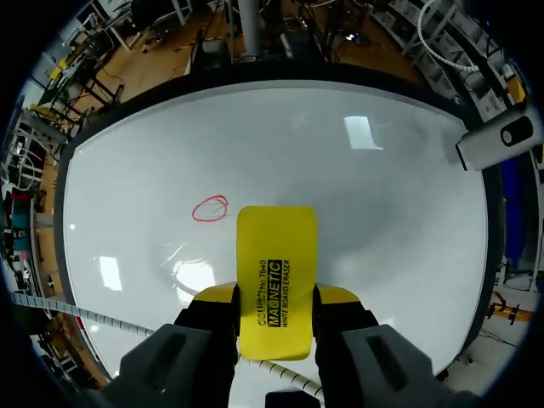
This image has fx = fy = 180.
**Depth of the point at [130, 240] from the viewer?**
16.3 centimeters

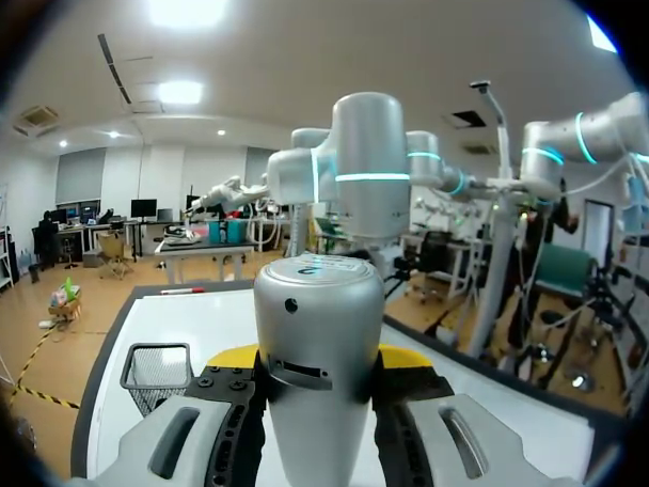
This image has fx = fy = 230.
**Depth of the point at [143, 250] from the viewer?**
369.2 centimeters

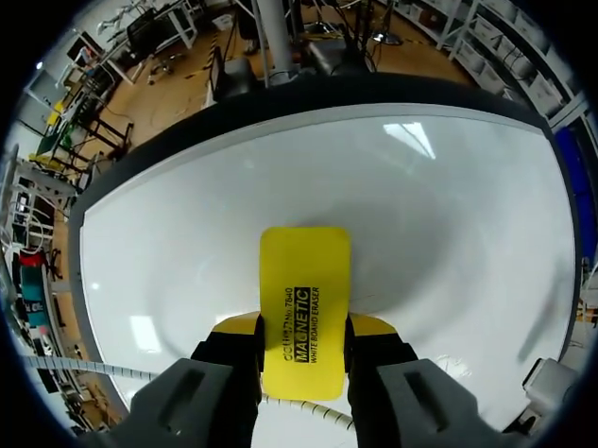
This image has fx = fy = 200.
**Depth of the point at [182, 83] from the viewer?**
124.0 centimeters

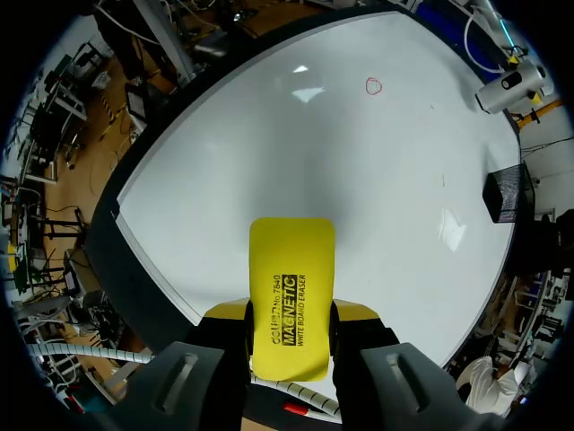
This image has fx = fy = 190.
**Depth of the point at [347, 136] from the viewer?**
19.2 centimeters

